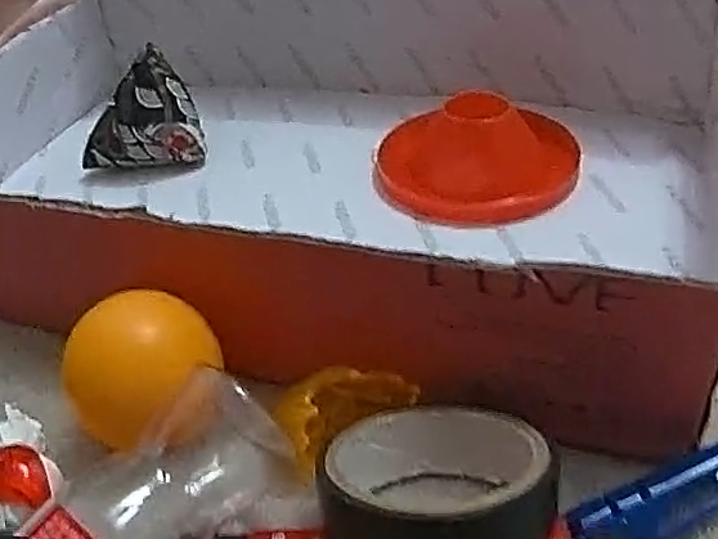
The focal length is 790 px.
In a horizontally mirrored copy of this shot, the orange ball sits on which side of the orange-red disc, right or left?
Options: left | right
right
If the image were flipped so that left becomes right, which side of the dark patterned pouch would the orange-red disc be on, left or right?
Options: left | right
left
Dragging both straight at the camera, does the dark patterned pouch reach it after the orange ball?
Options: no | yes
yes
